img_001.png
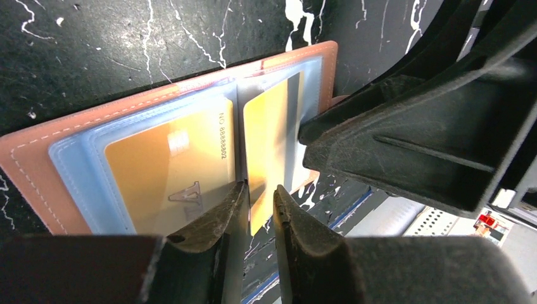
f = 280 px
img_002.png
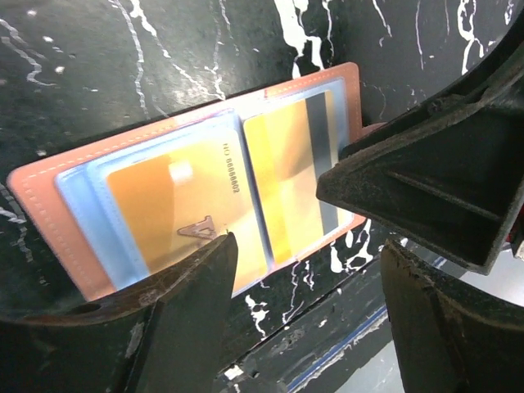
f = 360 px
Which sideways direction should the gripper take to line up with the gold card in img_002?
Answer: left
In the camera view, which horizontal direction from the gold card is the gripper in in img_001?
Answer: right
